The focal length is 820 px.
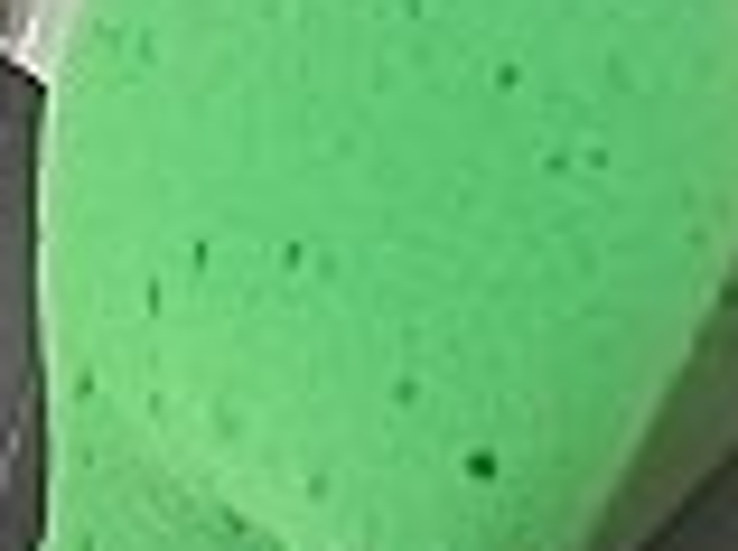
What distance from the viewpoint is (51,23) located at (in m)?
0.30

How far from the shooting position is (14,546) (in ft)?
2.63

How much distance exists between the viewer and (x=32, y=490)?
786 millimetres

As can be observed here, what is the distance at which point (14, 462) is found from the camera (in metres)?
0.75

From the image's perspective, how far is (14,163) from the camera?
0.59 m
